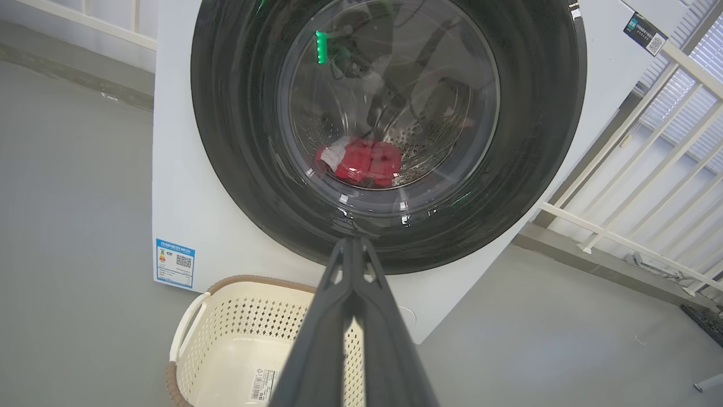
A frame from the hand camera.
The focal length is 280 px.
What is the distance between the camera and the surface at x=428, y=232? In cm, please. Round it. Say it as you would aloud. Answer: forty-two centimetres
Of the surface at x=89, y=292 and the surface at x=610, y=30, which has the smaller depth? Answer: the surface at x=610, y=30
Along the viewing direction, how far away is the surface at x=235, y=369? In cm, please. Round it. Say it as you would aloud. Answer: forty-six centimetres
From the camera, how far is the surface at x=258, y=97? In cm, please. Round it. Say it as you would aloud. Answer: thirty-three centimetres
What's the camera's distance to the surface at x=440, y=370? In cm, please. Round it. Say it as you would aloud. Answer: sixty-one centimetres
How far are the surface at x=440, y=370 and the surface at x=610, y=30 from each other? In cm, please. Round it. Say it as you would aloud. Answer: sixty-seven centimetres
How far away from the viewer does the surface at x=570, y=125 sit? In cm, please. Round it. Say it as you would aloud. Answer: thirty-two centimetres
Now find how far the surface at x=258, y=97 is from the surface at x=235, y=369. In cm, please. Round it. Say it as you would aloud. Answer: forty-four centimetres
